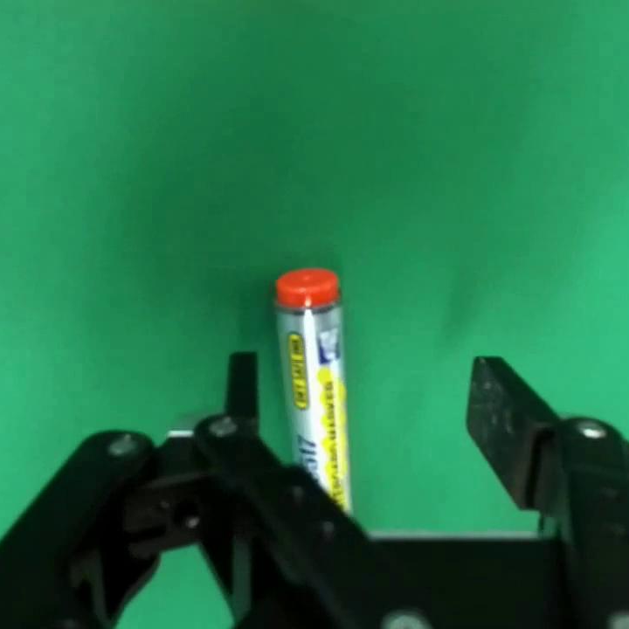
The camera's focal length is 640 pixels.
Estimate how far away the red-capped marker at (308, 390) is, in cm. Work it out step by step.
Real size ≈ 1.6 cm
Endpoints: (288, 392), (345, 389)
Size in the image = √((345 − 288)² + (392 − 389)²) = 57 px
Distance from the camera = focal length × real size / size in the image = 640 × 1.6 / 57 = 18.0 cm
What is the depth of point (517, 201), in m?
0.20
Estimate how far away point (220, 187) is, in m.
0.17
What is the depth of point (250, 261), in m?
0.18
